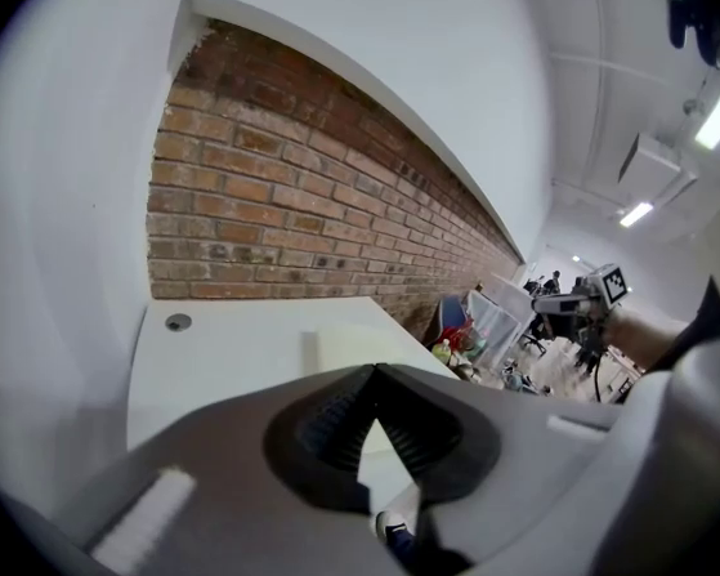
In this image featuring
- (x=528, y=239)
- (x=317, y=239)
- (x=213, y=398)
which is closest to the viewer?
(x=213, y=398)

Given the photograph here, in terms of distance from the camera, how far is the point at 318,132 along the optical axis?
0.42 m

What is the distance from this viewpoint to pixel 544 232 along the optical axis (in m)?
2.96

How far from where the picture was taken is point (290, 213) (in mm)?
507

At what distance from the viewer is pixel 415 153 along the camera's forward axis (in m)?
0.62

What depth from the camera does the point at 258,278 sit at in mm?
551

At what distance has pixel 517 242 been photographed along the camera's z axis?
1790 millimetres

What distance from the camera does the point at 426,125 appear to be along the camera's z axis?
1.383 ft

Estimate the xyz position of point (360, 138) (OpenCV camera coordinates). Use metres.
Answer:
(-0.004, -0.448, 0.486)

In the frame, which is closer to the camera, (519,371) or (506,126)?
(506,126)

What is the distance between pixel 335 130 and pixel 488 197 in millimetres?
854

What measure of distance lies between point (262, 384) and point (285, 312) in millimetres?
263

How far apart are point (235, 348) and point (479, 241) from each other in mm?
1713

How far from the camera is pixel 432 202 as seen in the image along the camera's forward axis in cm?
82.6

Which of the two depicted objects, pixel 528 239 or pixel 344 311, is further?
pixel 528 239

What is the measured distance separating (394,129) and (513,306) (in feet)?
5.84

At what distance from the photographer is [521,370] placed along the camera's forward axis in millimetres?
2079

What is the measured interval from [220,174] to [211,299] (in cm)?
34.4

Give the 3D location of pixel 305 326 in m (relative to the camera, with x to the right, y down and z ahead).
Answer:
(-0.162, 0.117, 0.569)

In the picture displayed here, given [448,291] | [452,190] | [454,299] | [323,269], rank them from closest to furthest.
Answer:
[323,269]
[452,190]
[454,299]
[448,291]

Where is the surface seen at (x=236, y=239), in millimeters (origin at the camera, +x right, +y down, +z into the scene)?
(-328, -125, 456)

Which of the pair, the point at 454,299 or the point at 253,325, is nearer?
the point at 253,325

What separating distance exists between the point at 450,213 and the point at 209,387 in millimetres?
1187
